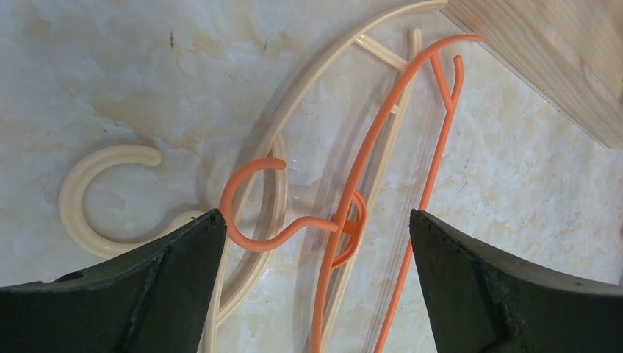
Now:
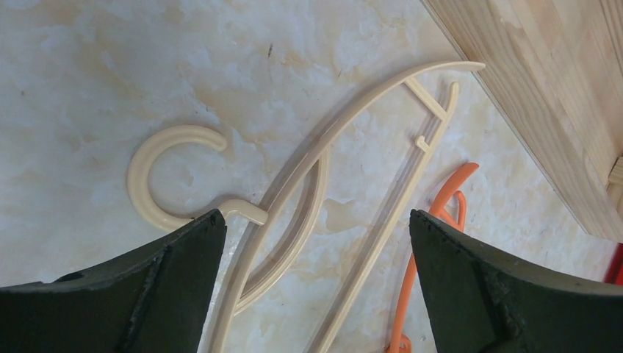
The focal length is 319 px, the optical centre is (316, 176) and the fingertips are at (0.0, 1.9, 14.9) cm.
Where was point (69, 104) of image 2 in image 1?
out of view
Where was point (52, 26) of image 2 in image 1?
out of view
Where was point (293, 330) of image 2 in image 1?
[285, 323]
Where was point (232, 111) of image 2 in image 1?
[147, 119]
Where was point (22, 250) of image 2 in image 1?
out of view
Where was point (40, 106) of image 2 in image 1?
out of view
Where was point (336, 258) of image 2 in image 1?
[314, 242]
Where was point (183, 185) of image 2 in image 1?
[116, 211]
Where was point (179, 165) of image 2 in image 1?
[105, 192]
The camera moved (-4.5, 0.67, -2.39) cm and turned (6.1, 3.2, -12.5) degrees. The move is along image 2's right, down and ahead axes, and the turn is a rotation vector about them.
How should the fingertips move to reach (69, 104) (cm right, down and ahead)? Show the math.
Same point in image 1: out of view, so can't triangulate
Estimated depth ≈ 15.8 cm
Right of the camera ≈ -12.5 cm
Down from the camera ≈ -3.6 cm
From the fingertips = (right, down, depth) - fingertips = (-12.5, -3.6, 15.8) - (0.0, 1.9, 14.9) = (-12.5, -5.5, 0.9) cm
Would the fingertips close on that exact spot? no
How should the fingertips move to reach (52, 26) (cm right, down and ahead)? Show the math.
Same point in image 1: out of view, so can't triangulate
Estimated depth ≈ 14.9 cm
Right of the camera ≈ -12.5 cm
Down from the camera ≈ -7.1 cm
From the fingertips = (right, down, depth) - fingertips = (-12.5, -7.1, 14.9) - (0.0, 1.9, 14.9) = (-12.5, -9.0, 0.0) cm
Would the fingertips close on that exact spot? no
